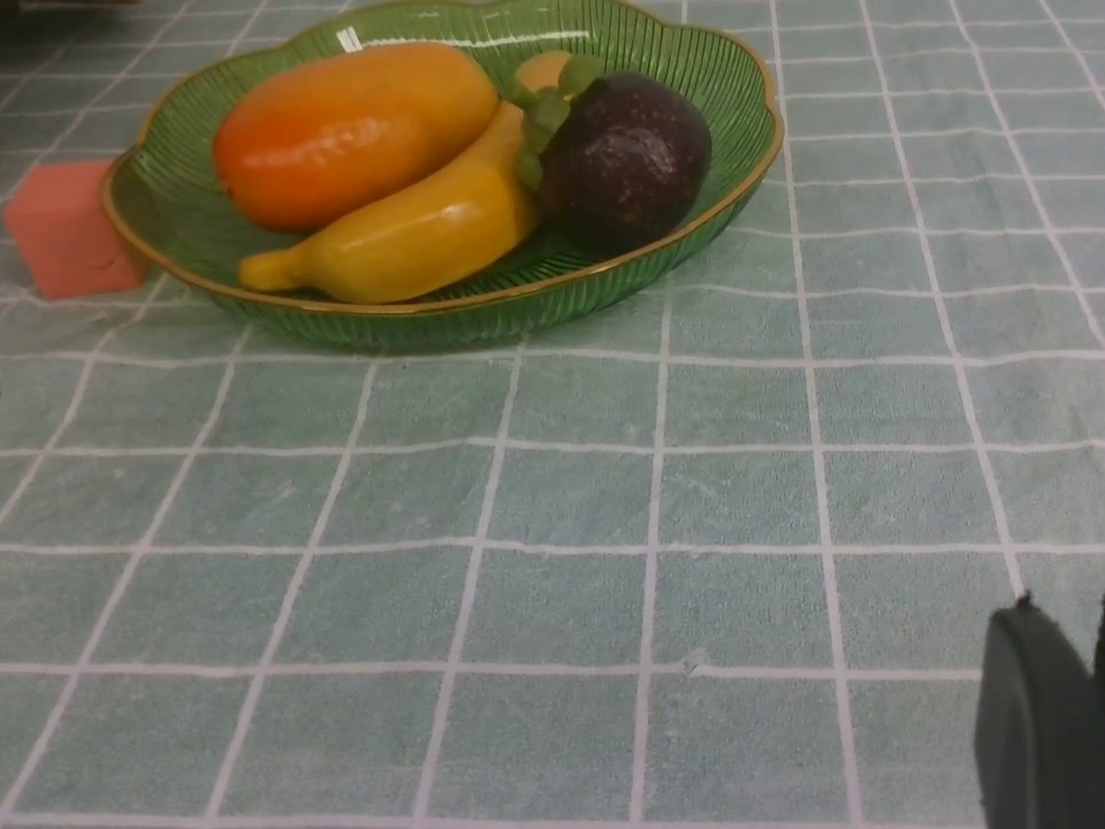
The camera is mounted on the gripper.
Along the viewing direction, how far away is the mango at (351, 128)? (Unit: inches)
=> 14.4in
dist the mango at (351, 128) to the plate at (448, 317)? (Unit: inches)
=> 3.7in
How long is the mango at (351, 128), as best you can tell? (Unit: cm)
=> 10.7cm
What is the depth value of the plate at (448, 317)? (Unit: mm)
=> 321mm
